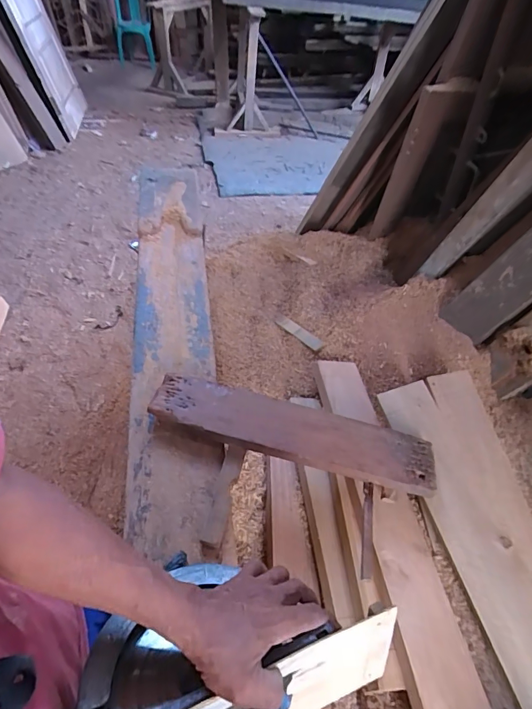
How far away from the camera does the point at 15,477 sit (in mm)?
361

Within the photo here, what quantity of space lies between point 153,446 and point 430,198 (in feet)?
3.624

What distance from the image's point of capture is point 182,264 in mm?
1094

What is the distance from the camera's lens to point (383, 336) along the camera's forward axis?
1060mm

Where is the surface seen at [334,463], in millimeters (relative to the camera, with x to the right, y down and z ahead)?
(121, 192, 710)

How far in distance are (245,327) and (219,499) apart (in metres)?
0.587

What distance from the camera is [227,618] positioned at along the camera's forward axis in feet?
1.209

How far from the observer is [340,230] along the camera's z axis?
1565mm

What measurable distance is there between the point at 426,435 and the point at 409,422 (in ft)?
0.130

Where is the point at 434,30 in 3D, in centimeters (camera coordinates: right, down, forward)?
(37.7, -72.7, 89.8)

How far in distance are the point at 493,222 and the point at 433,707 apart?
0.916 meters

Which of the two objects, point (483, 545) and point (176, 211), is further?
point (176, 211)

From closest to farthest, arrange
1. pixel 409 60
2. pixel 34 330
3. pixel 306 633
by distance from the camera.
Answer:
1. pixel 306 633
2. pixel 409 60
3. pixel 34 330

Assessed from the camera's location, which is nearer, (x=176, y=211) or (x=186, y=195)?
(x=176, y=211)

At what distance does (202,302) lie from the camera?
0.995 m

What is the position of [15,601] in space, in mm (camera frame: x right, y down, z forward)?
(-263, 259, 420)

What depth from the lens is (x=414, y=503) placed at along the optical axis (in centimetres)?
78.3

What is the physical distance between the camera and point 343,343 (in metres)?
1.046

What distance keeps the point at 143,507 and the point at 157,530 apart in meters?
0.046

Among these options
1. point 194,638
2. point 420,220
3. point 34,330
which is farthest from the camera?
point 34,330

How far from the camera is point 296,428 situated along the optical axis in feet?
2.430

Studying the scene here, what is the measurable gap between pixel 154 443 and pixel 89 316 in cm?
135.2

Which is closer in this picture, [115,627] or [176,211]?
[115,627]
